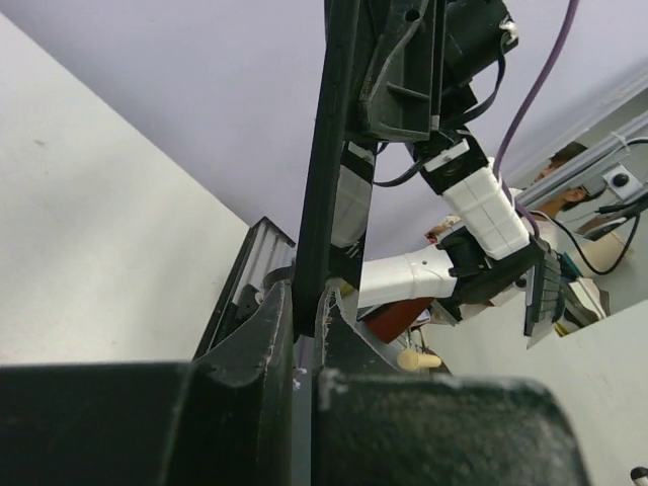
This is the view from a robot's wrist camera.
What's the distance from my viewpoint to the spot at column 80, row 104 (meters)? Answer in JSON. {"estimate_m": 0.62}
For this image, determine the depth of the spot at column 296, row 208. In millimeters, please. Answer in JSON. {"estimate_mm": 834}
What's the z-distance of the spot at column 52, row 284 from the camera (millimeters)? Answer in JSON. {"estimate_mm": 427}
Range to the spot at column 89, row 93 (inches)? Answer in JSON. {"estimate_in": 26}
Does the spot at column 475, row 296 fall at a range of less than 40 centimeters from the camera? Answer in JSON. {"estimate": false}
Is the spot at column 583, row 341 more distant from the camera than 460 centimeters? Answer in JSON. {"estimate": false}
